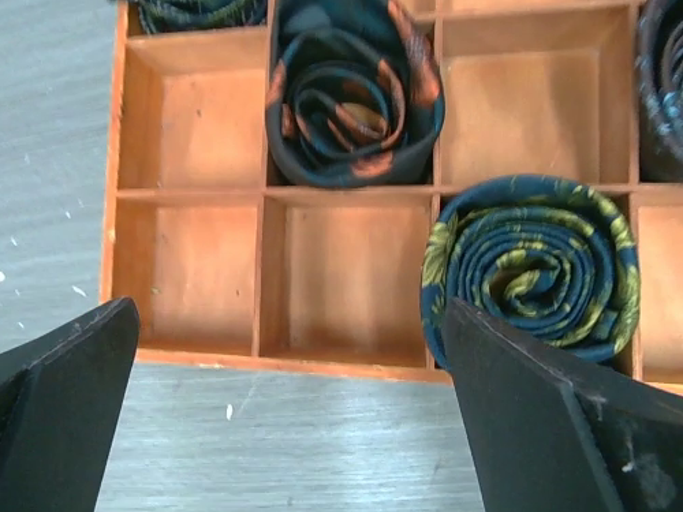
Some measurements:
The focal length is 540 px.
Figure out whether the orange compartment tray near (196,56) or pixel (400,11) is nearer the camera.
Pixel (400,11)
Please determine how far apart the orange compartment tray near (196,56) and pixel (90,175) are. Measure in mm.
107 millimetres
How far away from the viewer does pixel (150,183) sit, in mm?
310 millimetres
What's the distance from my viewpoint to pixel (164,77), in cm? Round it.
32 centimetres
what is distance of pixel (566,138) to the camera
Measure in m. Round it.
0.29 metres
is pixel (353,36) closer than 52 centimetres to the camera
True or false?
True
